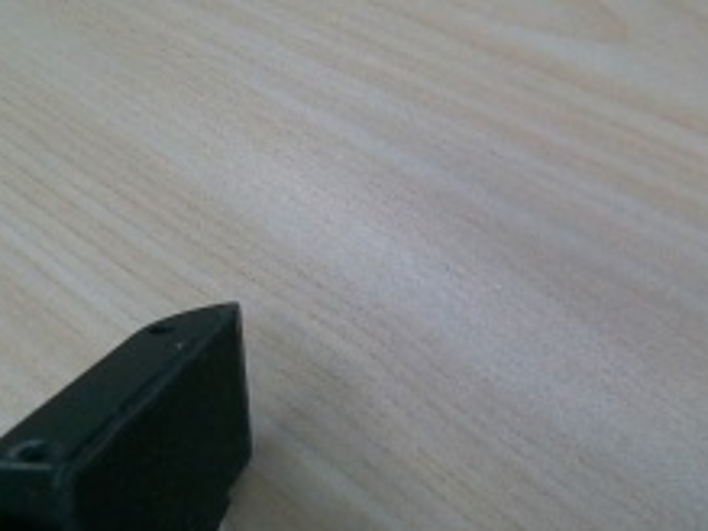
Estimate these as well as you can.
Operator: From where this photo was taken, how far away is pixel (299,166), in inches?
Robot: 5.1 in
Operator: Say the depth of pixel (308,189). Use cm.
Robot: 12.7 cm
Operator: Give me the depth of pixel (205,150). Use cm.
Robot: 13.5 cm
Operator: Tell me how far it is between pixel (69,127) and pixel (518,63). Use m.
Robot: 0.085 m
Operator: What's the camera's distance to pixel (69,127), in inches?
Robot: 5.6 in
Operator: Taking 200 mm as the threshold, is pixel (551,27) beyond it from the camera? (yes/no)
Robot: no
